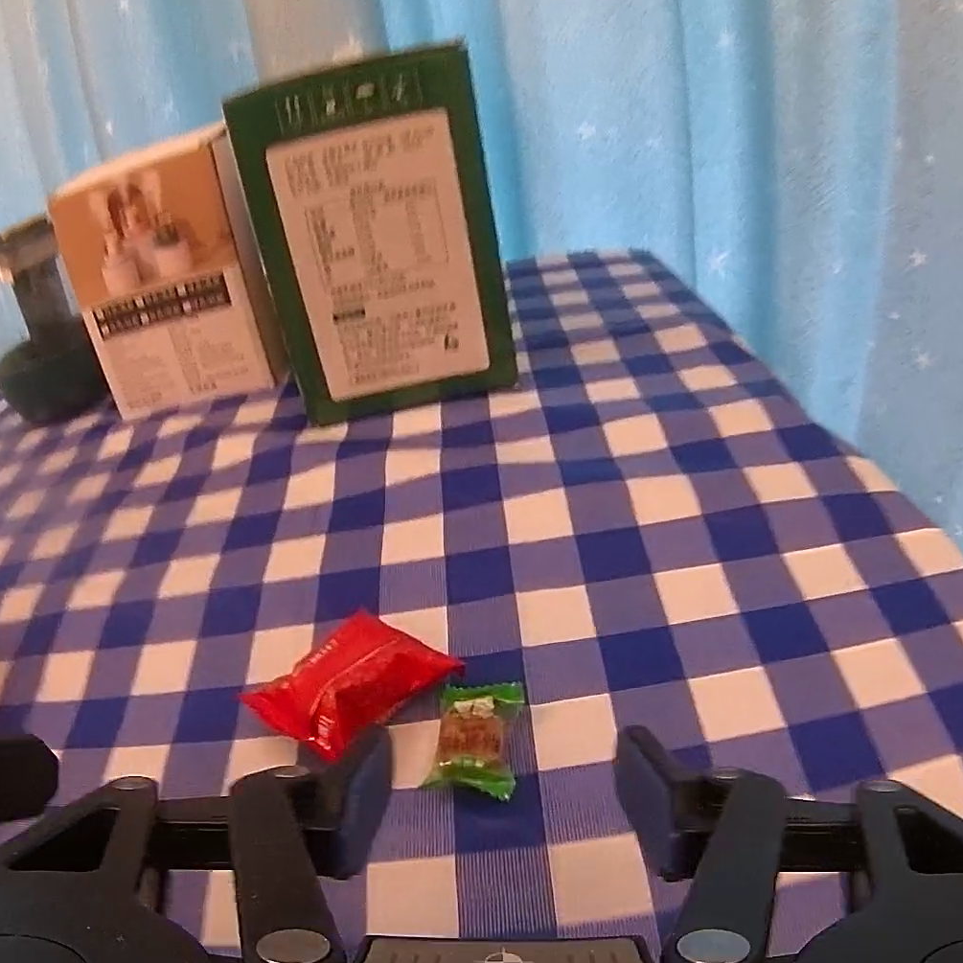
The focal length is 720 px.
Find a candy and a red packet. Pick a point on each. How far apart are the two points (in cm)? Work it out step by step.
Candy: pixel (473, 736), depth ≈ 22.4 cm
Red packet: pixel (352, 683), depth ≈ 23.0 cm
Gap in the image plane ≈ 4.3 cm
Depth gap = 23.0 - 22.4 = 0.6 cm
Straight-line distance = sqrt(gap in the image plane^2 + depth gap^2) = sqrt(4.3^2 + 0.6^2) = 4.3 cm
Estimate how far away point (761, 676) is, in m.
0.239
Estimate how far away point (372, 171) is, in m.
0.320
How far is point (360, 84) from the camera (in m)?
0.289
